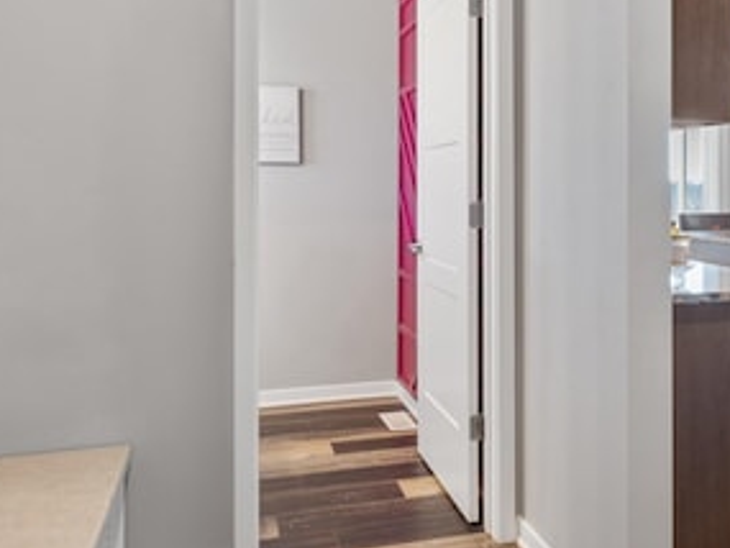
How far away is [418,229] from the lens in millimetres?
3453

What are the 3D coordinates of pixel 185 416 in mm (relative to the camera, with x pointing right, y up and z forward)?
(-510, -408, 2435)

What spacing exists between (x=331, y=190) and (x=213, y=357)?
2.15 m

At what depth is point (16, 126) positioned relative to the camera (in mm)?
2278

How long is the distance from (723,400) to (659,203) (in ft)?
2.00

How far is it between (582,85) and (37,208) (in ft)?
5.12

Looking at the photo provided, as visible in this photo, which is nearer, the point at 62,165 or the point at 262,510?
the point at 62,165

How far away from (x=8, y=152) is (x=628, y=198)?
169 cm

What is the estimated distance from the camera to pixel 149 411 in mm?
2415

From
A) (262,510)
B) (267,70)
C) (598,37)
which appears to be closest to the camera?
(598,37)

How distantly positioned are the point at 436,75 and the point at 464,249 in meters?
0.79

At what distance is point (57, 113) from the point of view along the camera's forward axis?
7.52ft

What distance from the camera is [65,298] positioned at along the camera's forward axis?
7.70 feet

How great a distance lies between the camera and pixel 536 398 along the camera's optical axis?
2.46 metres

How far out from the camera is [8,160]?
2286 mm

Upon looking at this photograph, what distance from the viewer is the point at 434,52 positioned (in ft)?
10.1

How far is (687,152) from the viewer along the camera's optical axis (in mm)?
6819

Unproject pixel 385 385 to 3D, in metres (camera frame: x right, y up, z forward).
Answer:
(0.14, -0.62, 4.53)

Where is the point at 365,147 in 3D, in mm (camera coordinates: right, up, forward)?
(16, 738, 4445)

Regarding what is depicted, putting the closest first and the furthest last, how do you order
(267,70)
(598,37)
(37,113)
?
(598,37) → (37,113) → (267,70)

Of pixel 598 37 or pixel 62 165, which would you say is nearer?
pixel 598 37

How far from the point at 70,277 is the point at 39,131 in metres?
0.42

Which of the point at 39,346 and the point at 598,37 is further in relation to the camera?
the point at 39,346
